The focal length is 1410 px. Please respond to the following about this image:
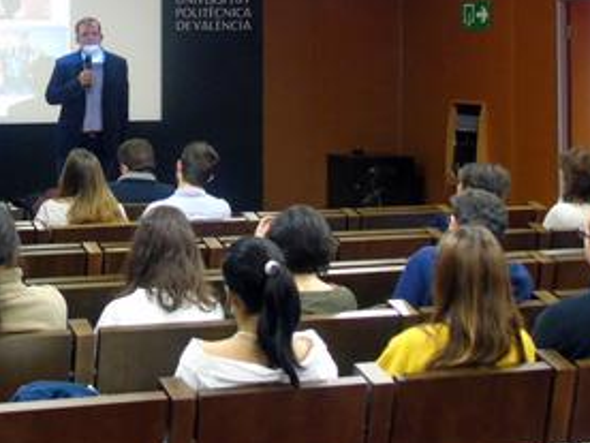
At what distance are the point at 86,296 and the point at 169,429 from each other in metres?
1.64

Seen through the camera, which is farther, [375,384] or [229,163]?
[229,163]

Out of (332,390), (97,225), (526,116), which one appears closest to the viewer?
(332,390)

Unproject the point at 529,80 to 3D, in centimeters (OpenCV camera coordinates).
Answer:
(194, -118, 1200)

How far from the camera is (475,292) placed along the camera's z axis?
339 centimetres

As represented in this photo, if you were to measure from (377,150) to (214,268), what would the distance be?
27.8 ft

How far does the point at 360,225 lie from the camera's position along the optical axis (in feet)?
23.4

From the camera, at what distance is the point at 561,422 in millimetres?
3319

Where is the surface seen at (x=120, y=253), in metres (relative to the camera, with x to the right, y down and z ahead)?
(-0.65, 0.12, 5.25)

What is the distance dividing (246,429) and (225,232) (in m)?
3.32

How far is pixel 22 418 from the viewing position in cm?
278

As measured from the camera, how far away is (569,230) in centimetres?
616

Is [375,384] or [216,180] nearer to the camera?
[375,384]

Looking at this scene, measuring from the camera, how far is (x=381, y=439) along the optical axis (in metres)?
3.19

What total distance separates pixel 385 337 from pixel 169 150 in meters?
8.74

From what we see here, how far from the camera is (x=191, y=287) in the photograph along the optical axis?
4.03 m

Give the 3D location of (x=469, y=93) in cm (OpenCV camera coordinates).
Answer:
(154, -114, 1275)

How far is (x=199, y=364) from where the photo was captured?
3.14 metres

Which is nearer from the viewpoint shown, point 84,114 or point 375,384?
point 375,384

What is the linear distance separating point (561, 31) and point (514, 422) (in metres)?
8.76

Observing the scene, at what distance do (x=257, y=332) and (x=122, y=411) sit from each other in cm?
40

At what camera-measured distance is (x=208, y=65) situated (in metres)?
12.6

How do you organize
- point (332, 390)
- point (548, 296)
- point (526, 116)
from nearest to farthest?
point (332, 390)
point (548, 296)
point (526, 116)
